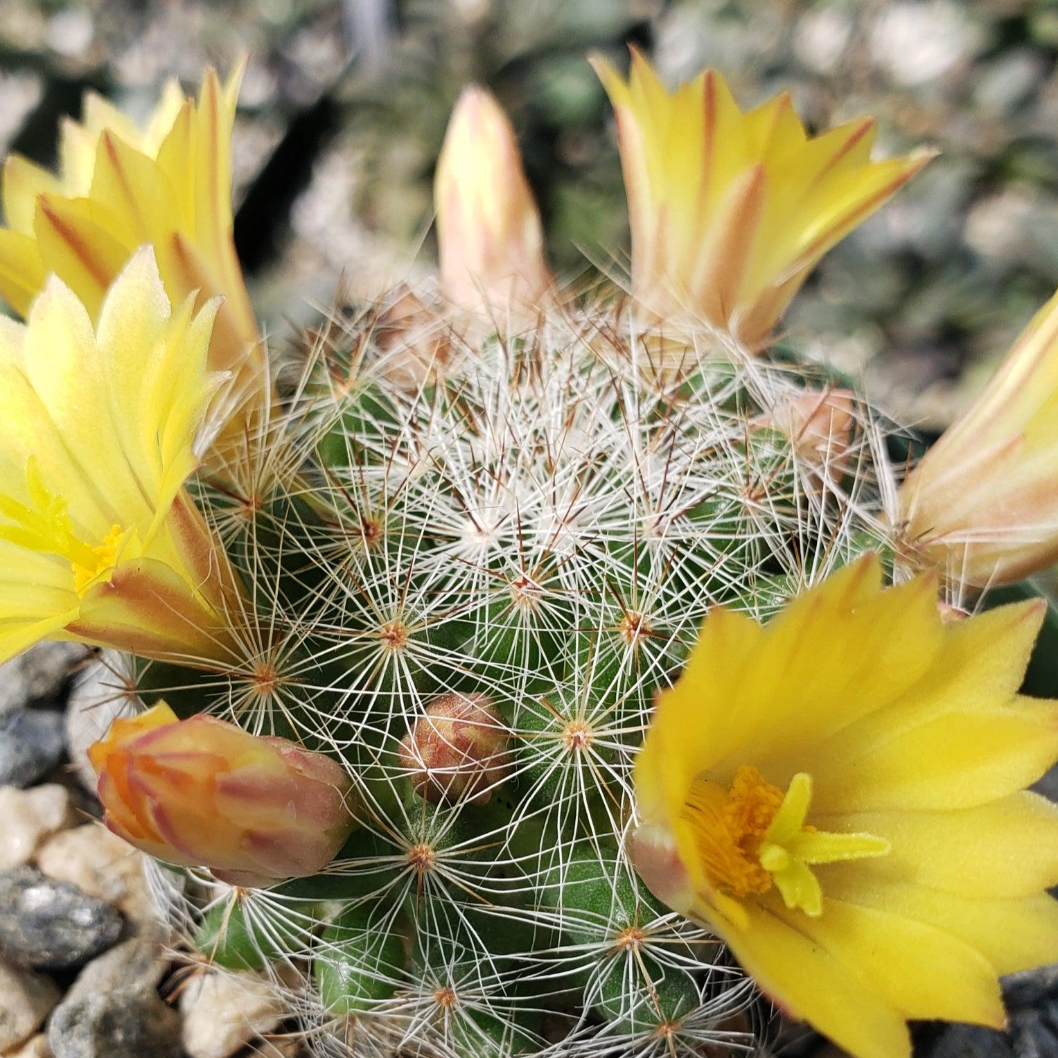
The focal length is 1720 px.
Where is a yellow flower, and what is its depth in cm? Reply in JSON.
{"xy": [863, 807], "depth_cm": 10.2}
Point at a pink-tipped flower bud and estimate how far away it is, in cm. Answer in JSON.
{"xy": [220, 797], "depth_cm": 9.3}
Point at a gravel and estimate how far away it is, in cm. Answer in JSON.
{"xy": [46, 921], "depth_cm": 12.6}
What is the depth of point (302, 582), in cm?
11.3
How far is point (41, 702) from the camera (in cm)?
14.5
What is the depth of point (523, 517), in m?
0.112
